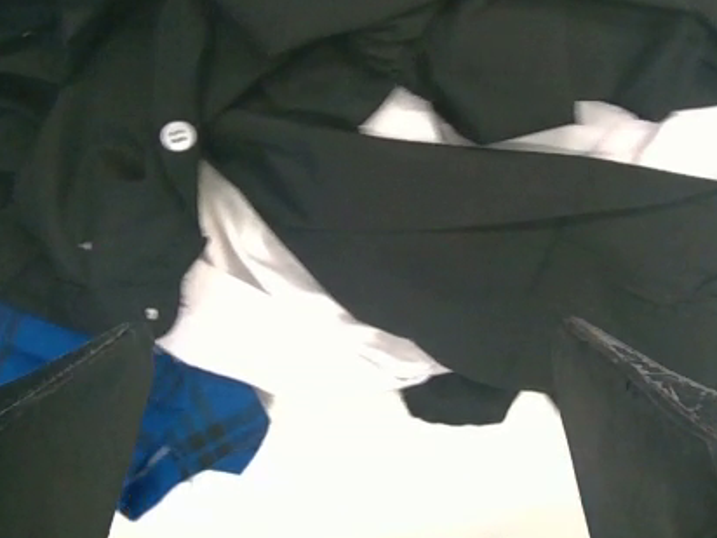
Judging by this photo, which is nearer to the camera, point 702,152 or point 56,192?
point 56,192

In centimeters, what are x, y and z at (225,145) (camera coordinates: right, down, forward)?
(-5.4, -5.0, 27.4)

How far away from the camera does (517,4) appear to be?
0.797 feet

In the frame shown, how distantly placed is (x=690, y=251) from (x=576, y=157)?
7.8 centimetres

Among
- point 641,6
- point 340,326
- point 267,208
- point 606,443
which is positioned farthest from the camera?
point 340,326

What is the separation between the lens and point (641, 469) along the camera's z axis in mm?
100

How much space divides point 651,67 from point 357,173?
0.396ft

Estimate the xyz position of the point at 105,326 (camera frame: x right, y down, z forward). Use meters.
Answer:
(-0.100, 0.022, 0.273)

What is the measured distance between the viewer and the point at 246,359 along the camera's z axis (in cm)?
31.5

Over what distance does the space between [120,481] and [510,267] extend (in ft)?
0.696

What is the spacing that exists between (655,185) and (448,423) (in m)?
0.157

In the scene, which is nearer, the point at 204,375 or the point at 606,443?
the point at 606,443

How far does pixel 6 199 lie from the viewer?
1.051 feet

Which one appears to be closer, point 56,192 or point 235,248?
point 56,192

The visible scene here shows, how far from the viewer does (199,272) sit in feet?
0.999

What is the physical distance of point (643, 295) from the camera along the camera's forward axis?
0.319 m

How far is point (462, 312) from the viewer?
0.314 m

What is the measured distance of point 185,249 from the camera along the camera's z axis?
0.878 feet

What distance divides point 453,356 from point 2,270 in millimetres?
218

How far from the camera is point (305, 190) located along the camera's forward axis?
0.907 ft

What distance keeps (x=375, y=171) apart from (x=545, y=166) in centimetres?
7.3

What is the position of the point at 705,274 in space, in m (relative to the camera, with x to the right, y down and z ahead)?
(0.166, 0.003, 0.317)

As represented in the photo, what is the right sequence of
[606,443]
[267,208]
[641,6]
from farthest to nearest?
[267,208] > [641,6] > [606,443]
